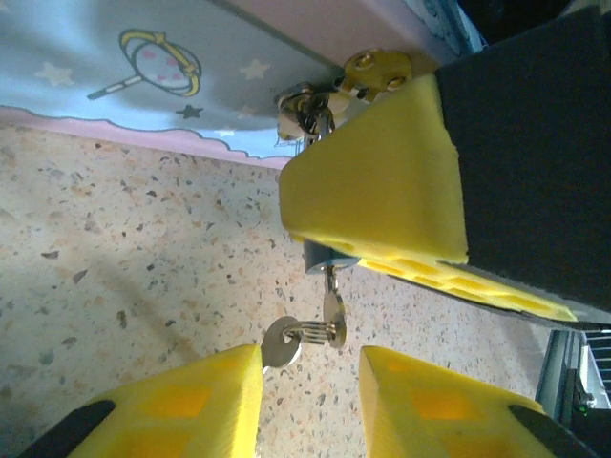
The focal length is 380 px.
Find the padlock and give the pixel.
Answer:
(321,258)

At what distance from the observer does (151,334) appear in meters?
0.097

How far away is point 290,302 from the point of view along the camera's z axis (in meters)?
0.138

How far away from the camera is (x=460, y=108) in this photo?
6.1 cm

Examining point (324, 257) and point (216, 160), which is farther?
point (216, 160)

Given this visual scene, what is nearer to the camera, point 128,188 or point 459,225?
point 459,225

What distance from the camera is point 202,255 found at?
115 mm

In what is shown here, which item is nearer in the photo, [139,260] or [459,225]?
[459,225]

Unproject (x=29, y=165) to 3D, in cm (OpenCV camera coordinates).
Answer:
(-6.4, -1.5, 8.6)

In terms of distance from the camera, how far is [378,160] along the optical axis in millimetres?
67

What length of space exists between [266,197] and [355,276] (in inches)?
2.35

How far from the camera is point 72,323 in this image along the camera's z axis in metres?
0.084

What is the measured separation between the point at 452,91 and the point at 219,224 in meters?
0.083

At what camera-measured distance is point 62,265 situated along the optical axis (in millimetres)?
86

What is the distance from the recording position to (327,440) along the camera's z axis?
0.133 m

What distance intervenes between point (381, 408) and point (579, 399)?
0.466 meters

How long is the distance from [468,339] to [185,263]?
21.7 cm

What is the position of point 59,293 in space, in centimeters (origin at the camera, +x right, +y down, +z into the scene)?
(-5.5, 1.5, 8.4)
